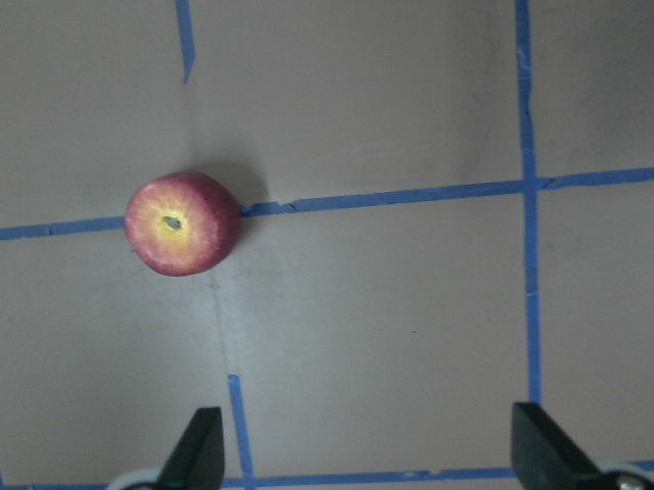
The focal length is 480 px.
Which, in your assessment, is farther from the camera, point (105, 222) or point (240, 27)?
point (105, 222)

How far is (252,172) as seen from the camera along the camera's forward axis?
366 millimetres

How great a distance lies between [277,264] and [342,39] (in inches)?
6.92

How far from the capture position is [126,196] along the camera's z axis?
0.377 meters

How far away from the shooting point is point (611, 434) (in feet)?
1.267

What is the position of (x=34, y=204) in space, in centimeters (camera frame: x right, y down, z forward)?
(-23.8, -3.3, 38.3)

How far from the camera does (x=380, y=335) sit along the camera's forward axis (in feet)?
1.258

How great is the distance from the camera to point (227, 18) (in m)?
0.345

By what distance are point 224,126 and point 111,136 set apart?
8.9 centimetres

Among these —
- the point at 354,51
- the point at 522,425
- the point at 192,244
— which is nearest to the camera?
the point at 522,425

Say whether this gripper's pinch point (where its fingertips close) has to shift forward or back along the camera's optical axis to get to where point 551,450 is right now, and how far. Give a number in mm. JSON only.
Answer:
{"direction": "back", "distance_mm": 42}

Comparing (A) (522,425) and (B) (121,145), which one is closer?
(A) (522,425)

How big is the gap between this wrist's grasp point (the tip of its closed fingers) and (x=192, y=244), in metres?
0.196

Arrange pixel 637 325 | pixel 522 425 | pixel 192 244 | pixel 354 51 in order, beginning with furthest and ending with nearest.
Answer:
pixel 637 325, pixel 354 51, pixel 192 244, pixel 522 425

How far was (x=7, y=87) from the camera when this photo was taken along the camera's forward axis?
366mm

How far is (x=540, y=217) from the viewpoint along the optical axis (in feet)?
1.170

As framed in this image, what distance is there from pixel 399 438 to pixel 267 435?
112 millimetres

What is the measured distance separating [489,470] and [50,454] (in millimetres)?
389

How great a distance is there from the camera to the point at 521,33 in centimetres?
33.3

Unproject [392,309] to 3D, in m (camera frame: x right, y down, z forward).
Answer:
(0.051, 0.052, 0.379)

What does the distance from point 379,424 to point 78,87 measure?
360mm

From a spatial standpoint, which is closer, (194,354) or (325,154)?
(325,154)

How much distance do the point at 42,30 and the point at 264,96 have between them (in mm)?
176

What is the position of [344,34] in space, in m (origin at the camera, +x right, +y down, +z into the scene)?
(0.011, -0.152, 0.342)

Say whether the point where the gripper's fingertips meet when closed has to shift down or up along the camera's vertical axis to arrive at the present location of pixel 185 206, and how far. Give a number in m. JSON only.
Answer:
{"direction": "up", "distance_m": 0.083}

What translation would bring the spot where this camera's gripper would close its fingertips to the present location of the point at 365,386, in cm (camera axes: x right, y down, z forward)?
(1.8, 5.9, 23.3)

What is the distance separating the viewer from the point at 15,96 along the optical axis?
36.7 centimetres
